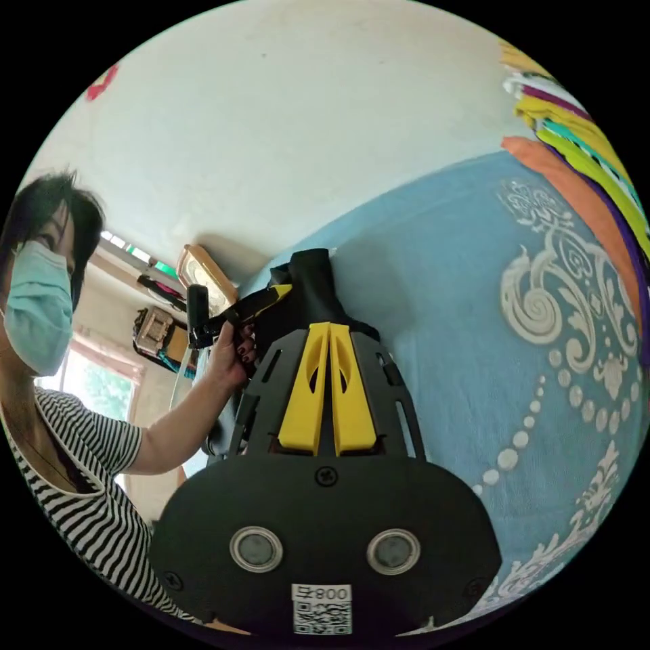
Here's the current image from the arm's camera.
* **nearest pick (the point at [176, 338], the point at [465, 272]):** The point at [465, 272]
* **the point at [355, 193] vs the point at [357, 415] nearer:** The point at [357, 415]
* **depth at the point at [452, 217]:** 9.3 inches
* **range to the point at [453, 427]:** 6.1 inches
